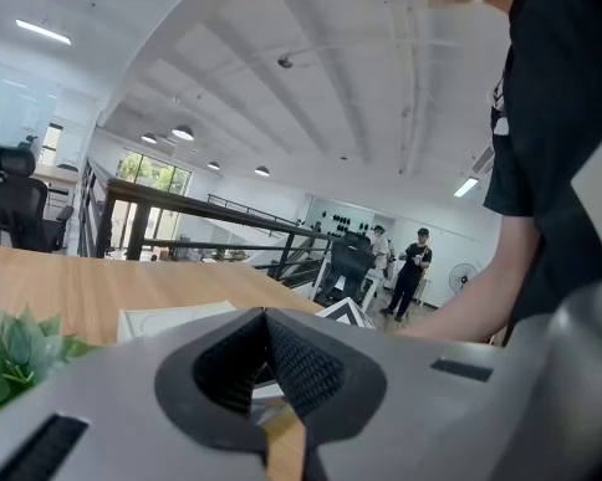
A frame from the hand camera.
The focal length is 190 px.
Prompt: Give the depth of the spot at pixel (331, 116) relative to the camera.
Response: 13.3ft.

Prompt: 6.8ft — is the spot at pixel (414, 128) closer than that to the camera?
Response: No.

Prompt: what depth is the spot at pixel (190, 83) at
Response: 10.1ft.

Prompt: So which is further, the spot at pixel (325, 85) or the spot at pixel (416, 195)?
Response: The spot at pixel (416, 195).

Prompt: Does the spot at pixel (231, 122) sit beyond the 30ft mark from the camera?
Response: No.

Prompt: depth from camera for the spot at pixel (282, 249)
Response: 6.2ft.

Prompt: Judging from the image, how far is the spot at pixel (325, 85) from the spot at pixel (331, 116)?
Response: 3.5ft.

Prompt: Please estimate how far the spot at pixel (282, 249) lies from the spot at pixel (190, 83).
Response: 15.3ft.

